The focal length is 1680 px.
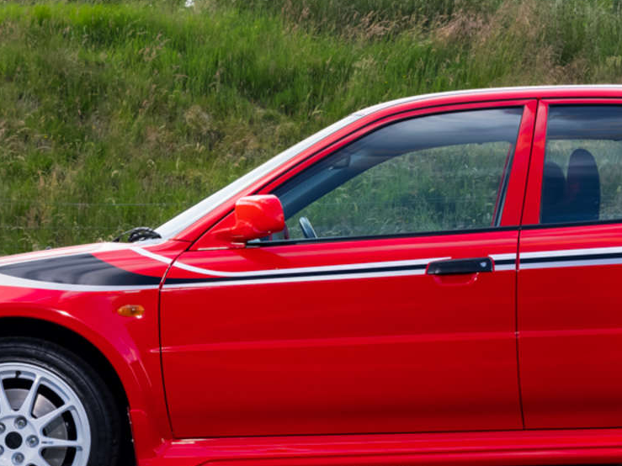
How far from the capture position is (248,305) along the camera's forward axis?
6472mm

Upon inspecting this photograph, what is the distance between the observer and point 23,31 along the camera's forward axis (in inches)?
908

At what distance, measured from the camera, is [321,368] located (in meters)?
6.42

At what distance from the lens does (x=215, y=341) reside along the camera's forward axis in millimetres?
6466

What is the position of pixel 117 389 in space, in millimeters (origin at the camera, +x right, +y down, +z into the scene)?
(-745, 605, 6605)

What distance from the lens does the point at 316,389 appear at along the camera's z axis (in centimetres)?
642

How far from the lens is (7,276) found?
666 centimetres

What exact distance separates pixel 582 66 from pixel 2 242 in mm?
9250

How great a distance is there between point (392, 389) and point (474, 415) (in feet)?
1.09

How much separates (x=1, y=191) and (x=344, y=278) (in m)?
12.8

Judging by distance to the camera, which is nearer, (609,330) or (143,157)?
(609,330)

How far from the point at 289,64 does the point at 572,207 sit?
1634 cm

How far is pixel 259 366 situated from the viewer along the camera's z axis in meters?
6.44

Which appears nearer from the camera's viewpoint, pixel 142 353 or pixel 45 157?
pixel 142 353

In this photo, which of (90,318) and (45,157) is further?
(45,157)

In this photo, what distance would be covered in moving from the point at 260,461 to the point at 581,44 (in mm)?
18029

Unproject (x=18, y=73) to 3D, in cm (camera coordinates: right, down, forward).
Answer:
(-370, -203, 2193)

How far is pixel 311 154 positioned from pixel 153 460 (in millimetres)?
1340

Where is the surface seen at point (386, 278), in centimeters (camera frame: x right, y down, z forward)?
(29, 17, 644)

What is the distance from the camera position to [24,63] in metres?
22.2

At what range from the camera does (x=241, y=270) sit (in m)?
6.50
